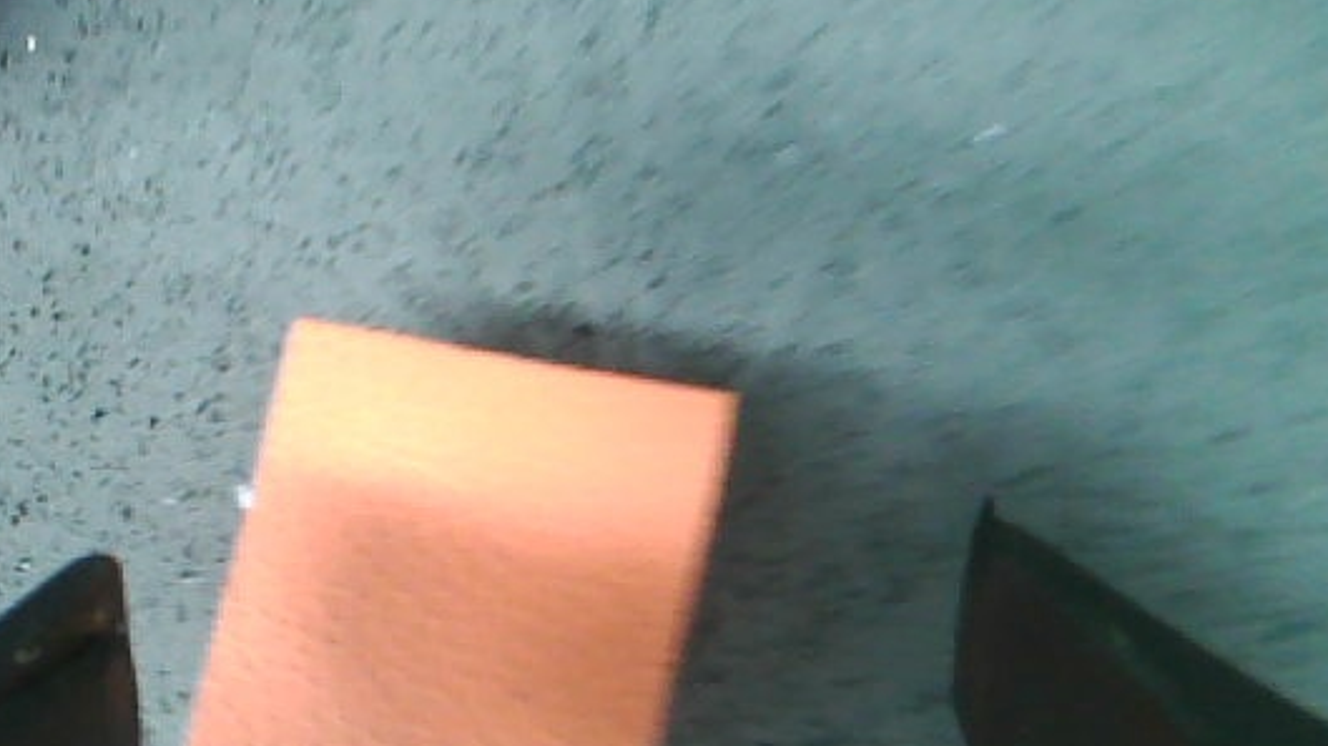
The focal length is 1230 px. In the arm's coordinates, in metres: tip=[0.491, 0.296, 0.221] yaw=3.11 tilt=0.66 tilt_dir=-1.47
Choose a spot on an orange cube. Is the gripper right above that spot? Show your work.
Orange cube: pixel (468, 573)
Where the gripper would land: (585, 642)
Gap right in the image ~ -0.014 m
Gap up in the image ~ 0.009 m
Image right, in the arm's axes = (cos(yaw), sin(yaw)) = (cos(3.11), sin(3.11)) = (-1.000, 0.032)
Image up, in the arm's axes = (-sin(yaw), cos(yaw)) = (-0.032, -1.000)
Move = gap right * image right + gap up * image up = -0.014 * (-1.000, 0.032) + 0.009 * (-0.032, -1.000) = (0.014, -0.009) m
New position = tip + move = (0.491, 0.296) + (0.014, -0.009) = (0.505, 0.287) m
Length of the move = sqrt(0.014**2 + (-0.009)**2) = 0.017 m
Lined up (within 0.02 m)? 0.017 < 0.02, so yes
